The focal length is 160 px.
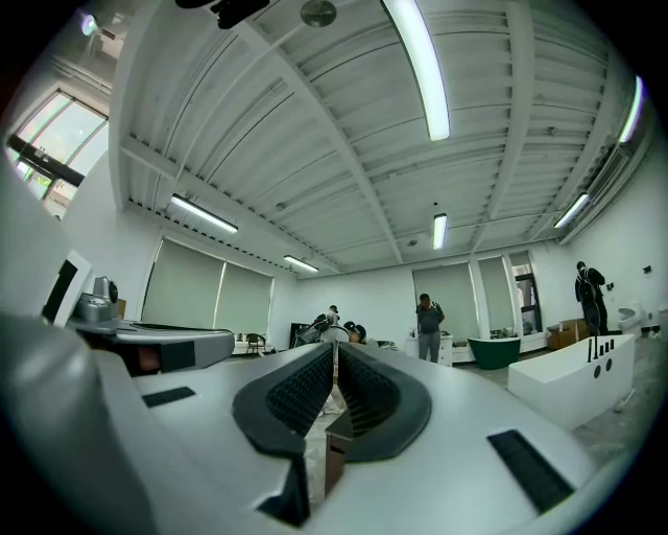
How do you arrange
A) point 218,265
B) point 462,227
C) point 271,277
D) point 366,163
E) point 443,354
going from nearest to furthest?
point 366,163 → point 462,227 → point 443,354 → point 218,265 → point 271,277

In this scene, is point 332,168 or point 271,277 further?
point 271,277

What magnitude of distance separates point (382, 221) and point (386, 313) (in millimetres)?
2733

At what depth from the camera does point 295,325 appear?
16.119 feet

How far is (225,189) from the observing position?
1.954 meters

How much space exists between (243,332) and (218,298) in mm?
1198

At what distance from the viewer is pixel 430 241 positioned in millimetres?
3304

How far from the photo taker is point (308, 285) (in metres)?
5.575

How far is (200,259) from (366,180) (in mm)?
4181

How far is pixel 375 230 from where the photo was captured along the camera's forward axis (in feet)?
9.935

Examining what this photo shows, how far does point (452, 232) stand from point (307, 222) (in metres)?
3.070

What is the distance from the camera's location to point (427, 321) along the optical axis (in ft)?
9.123

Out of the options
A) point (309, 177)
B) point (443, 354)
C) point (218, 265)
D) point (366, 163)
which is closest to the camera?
point (366, 163)

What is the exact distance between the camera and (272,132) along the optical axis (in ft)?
4.156

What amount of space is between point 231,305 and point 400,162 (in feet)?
15.785

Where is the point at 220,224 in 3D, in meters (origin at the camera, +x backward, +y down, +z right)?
(-2.230, -0.695, -1.878)

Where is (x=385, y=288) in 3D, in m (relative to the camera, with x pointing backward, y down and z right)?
(-4.339, 0.647, 1.458)

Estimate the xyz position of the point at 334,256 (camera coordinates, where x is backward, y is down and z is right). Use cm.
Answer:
(-429.5, -26.5, 0.2)

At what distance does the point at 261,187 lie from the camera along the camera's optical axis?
1.990 metres

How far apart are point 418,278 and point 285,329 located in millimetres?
4465

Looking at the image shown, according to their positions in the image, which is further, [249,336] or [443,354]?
[249,336]

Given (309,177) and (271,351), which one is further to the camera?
(271,351)

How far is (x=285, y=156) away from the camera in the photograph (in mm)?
1560
